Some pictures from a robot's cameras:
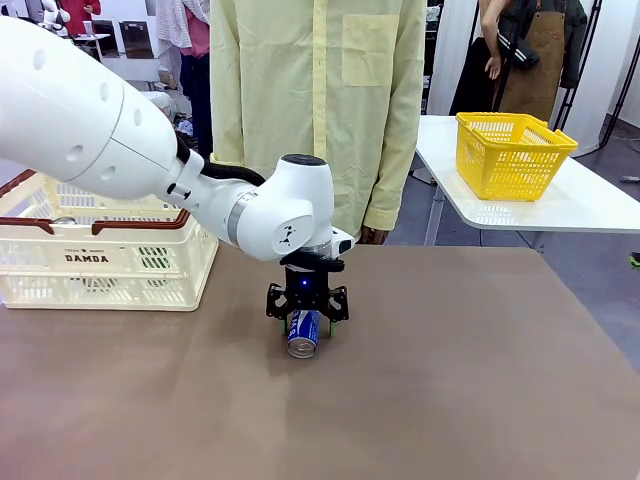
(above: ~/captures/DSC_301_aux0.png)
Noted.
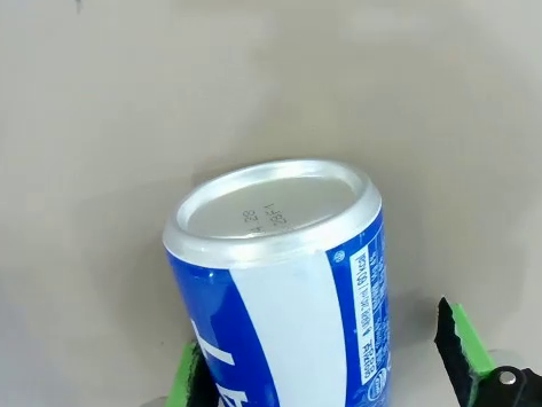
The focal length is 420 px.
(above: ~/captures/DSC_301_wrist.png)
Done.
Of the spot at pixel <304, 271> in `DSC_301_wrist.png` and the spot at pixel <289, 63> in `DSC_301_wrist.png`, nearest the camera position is the spot at pixel <304, 271> in `DSC_301_wrist.png`.
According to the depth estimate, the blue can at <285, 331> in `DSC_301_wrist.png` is 8 cm from the camera.
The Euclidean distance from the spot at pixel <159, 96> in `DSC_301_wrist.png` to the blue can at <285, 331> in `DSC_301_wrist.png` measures 7 cm.
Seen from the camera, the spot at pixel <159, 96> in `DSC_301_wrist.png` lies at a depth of 11 cm.
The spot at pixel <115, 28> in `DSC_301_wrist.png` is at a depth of 10 cm.
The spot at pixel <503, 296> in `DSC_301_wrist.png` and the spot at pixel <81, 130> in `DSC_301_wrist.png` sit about 16 cm from each other.
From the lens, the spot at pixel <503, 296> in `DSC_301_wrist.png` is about 14 cm away.
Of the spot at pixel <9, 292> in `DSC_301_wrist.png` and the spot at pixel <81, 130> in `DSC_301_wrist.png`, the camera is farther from the spot at pixel <9, 292> in `DSC_301_wrist.png`.
